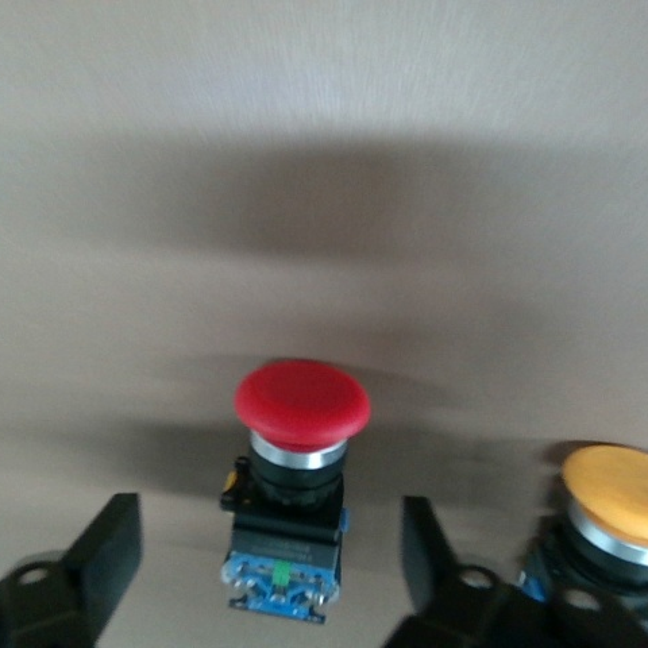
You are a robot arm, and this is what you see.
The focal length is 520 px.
is the orange-yellow button at column 644, row 500 left of the jaws
(yes/no)
no
Determine the vertical component, in the gripper camera image, of the orange-yellow button at column 644, row 500's offset from the gripper's pointing line.
up: 1.3 cm
Say whether I should move up or down, in my camera's view, to point at the red-capped button at column 304, row 405.
up
What's the lateral misalignment of the red-capped button at column 304, row 405 relative to the jaws?
right: 0.9 cm
